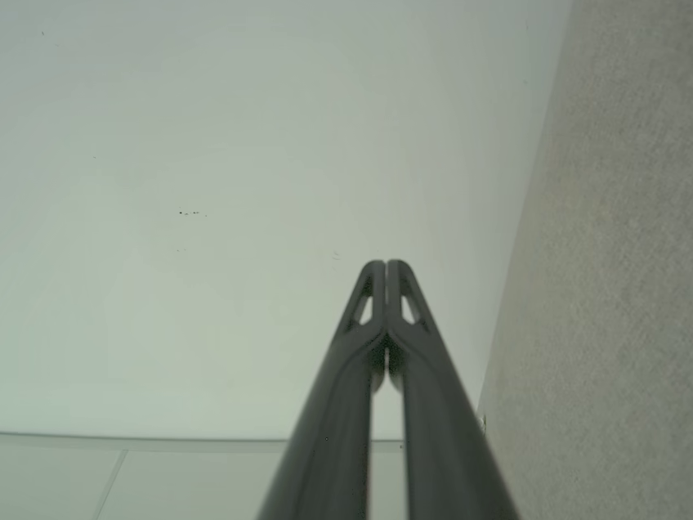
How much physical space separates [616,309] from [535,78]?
41.1 cm

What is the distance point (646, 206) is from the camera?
18.1 cm

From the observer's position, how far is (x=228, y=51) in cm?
51.4

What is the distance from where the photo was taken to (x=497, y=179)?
22.36 inches

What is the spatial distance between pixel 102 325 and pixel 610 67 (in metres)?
0.827

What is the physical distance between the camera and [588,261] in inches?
9.31

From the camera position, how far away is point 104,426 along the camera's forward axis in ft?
2.906

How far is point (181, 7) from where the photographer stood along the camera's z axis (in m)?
0.493

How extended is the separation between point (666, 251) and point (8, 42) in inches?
29.02

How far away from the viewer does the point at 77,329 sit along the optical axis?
0.760m

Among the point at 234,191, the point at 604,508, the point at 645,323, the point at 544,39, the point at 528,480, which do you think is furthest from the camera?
the point at 234,191

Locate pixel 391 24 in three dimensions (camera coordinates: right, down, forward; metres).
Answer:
(0.056, -0.295, 0.487)

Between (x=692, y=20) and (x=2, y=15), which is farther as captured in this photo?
(x=2, y=15)

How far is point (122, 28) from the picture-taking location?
50.9cm

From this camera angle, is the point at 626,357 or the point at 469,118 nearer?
the point at 626,357

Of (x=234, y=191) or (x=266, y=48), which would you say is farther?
(x=234, y=191)

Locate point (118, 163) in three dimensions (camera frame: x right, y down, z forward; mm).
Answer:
(-326, -140, 597)

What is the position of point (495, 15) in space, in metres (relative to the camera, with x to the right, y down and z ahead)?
(0.186, -0.306, 0.472)

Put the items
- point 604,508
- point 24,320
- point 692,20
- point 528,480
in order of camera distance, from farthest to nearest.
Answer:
point 24,320, point 528,480, point 604,508, point 692,20

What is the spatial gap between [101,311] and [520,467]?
70.3cm

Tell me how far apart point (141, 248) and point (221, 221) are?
0.474ft

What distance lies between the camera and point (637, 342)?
0.189 meters

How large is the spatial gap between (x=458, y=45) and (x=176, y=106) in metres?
0.381
